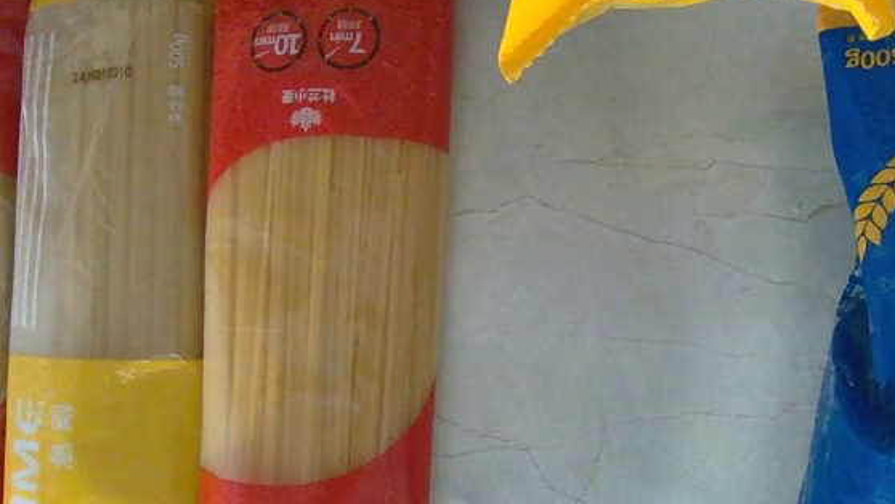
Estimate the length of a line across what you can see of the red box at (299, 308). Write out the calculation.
Physical size: about 8.1 cm
Opposite edges: (205, 305), (442, 314)
Apparent size = sqrt((442 - 205)^2 + (314 - 305)^2) = 237 px
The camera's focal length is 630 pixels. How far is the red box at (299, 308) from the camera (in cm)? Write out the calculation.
Distance from the camera = focal length * physical size / apparent size = 630 * 8.1 / 237 = 21.5 cm
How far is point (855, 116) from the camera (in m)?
0.161
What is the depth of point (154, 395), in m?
0.219
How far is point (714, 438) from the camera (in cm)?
20.3
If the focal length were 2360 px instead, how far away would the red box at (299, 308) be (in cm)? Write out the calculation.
Distance from the camera = focal length * physical size / apparent size = 2360 * 8.1 / 237 = 80.7 cm
